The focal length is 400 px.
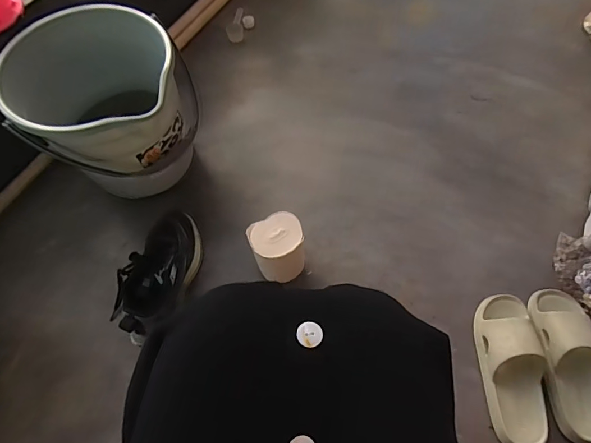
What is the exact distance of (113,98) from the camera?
87.5cm

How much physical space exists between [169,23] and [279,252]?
76.6 cm

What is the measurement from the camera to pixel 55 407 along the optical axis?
0.696 m

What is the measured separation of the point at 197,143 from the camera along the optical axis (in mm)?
951

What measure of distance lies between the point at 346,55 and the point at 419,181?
43.5 centimetres

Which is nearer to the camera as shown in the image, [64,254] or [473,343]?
[473,343]

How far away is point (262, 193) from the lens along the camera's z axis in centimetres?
91.5

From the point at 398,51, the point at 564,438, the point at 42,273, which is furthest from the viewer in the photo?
the point at 398,51

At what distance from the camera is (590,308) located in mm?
731

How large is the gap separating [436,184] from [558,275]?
29.5cm

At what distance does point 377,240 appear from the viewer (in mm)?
822

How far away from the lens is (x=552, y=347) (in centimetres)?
67.8

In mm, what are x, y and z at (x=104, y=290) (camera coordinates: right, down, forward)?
(-364, 132, 783)

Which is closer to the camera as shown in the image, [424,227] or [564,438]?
[564,438]

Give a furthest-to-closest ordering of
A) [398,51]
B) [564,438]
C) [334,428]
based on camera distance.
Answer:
[398,51] > [564,438] > [334,428]

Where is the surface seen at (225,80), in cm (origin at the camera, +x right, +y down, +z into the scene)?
(-17.7, -35.8, 102.4)

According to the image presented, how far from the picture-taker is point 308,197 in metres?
0.900

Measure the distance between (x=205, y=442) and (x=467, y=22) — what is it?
120.1cm

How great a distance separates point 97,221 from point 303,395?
0.669 m

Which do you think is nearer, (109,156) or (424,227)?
(109,156)

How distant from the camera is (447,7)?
111.8cm

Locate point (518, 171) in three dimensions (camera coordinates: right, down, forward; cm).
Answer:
(50.4, -11.3, 88.0)

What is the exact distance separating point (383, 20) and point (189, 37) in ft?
1.777
